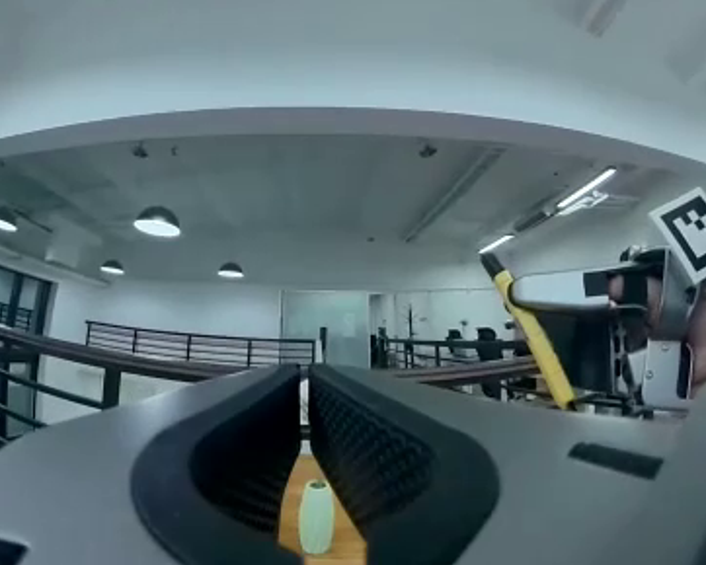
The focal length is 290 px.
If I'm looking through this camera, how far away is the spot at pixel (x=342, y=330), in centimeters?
820.6

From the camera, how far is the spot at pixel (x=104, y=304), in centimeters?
717.2

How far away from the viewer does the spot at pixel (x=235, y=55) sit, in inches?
51.2

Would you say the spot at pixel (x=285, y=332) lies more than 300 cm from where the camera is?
Yes.

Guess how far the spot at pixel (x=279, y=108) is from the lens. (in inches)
49.0

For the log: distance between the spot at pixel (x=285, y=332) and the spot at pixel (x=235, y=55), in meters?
7.269

